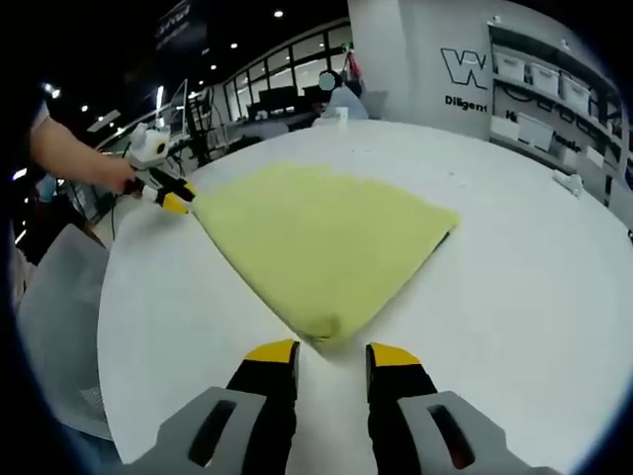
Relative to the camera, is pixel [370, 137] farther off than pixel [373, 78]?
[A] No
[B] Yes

[A]

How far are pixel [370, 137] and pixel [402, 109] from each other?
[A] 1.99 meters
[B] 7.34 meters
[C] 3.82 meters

[A]

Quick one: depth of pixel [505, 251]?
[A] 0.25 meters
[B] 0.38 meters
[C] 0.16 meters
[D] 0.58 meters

[C]

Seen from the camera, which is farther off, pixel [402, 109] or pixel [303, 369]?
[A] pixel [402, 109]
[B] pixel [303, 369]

[A]

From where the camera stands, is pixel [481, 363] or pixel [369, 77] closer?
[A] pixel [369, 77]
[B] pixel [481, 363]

[B]

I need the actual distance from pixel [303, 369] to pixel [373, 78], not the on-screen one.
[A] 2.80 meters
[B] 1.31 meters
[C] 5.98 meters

[A]

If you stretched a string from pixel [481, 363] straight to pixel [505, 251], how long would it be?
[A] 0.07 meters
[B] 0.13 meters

[B]

